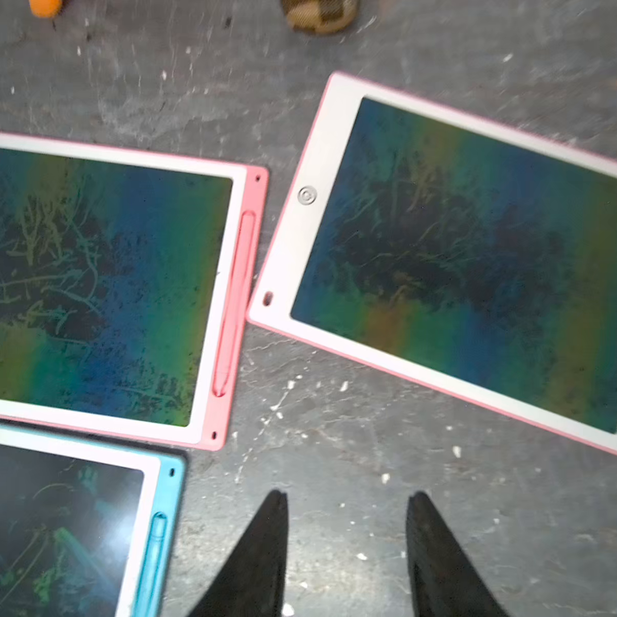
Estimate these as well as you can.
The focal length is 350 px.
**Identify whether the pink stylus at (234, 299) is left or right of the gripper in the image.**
left

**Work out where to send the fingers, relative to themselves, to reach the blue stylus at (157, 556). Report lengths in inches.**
5.0 inches to the left / 5.5 inches down / 2.6 inches forward

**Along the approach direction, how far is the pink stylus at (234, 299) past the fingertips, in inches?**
6.1 inches

